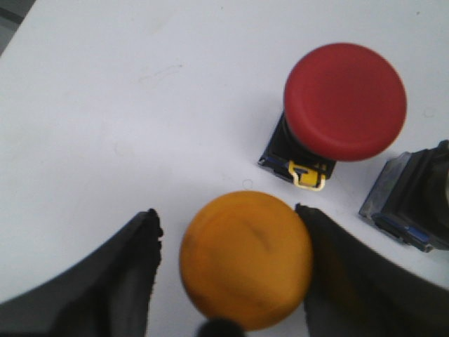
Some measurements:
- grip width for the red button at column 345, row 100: 1.5 inches
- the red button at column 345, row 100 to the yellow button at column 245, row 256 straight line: 2.2 inches
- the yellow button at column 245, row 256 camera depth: 3.9 inches
